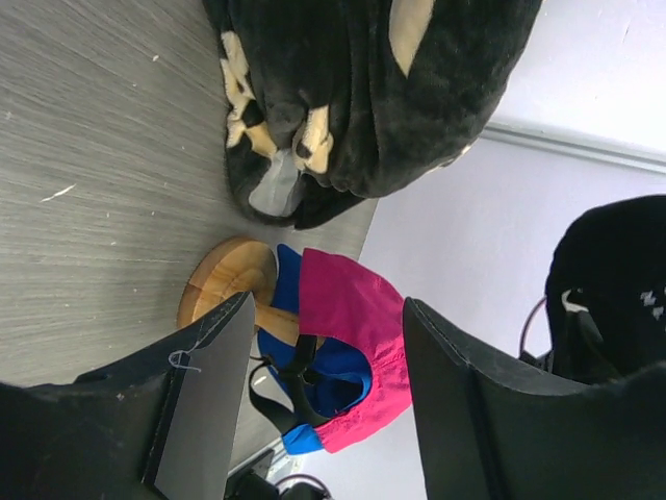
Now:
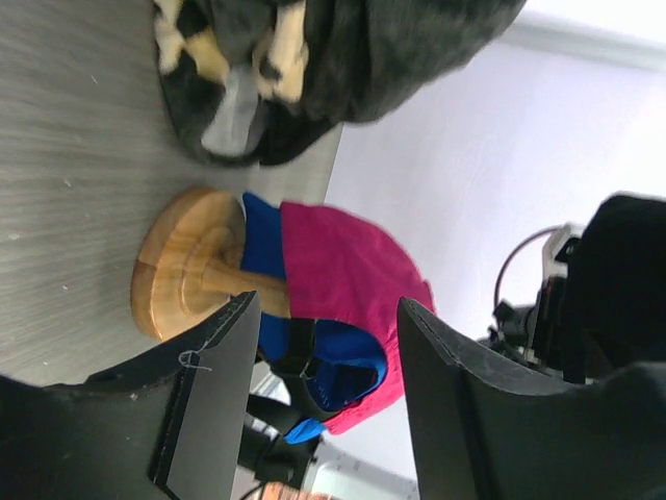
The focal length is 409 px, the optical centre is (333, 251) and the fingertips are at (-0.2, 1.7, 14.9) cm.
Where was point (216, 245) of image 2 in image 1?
[251, 283]
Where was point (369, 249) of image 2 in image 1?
[368, 287]
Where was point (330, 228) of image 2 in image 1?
[338, 269]
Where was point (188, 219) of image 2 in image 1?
[231, 257]
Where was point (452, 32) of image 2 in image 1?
[435, 129]
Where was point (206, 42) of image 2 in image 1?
[261, 130]
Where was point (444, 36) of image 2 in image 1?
[430, 132]
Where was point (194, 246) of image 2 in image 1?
[232, 279]
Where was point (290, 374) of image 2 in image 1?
[289, 373]
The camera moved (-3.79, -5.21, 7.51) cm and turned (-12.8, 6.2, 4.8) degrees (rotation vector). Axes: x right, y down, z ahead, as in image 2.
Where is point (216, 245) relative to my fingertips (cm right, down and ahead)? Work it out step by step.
Same point in image 1: (251, 283)
Lens distortion: small
Without the rotation = (251, 283) rotated by (12.8, -6.2, -4.8) degrees = (202, 200)
Disparity in y = 200 - 245 = -45 px
Pixels from centre = 200 - 251 = -51 px
Depth = (focal length × move down - pixels from centre × move ahead) / disparity = (409 × (-5.21) - (-51) × 7.51) / (-45) = (-2130.89 - (-383.01)) / (-45) = -1747.88 / (-45) = 38.8 cm
Right of the camera = (x - centre x) × depth / focal length = (216 - 333) × 38.8 / 409 = -11.1 cm
Down from the camera = (y - centre y) × depth / focal length = (245 - 251) × 38.8 / 409 = -0.6 cm
Offset = (right, down, depth) - fingertips = (-11.1, -0.6, 38.8) - (-0.2, 1.7, 14.9) = (-10.9, -2.3, 23.9) cm
Would closing now pinch that exact spot? no
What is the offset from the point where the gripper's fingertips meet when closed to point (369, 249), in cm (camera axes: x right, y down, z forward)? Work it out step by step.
Same point in image 1: (368, 287)
Lens distortion: small
Without the rotation = (368, 287) rotated by (12.8, -6.2, -4.8) degrees = (323, 194)
Disparity in y = 194 - 249 = -55 px
Pixels from centre = 194 - 251 = -57 px
Depth = (focal length × move down - pixels from centre × move ahead) / disparity = (409 × (-5.21) - (-57) × 7.51) / (-55) = (-2130.89 - (-428.07)) / (-55) = -1702.82 / (-55) = 31.0 cm
Right of the camera = (x - centre x) × depth / focal length = (369 - 333) × 31.0 / 409 = 2.7 cm
Down from the camera = (y - centre y) × depth / focal length = (249 - 251) × 31.0 / 409 = -0.2 cm
Offset = (right, down, depth) - fingertips = (2.7, -0.2, 31.0) - (-0.2, 1.7, 14.9) = (2.9, -1.9, 16.1) cm
Would closing now pinch that exact spot? no
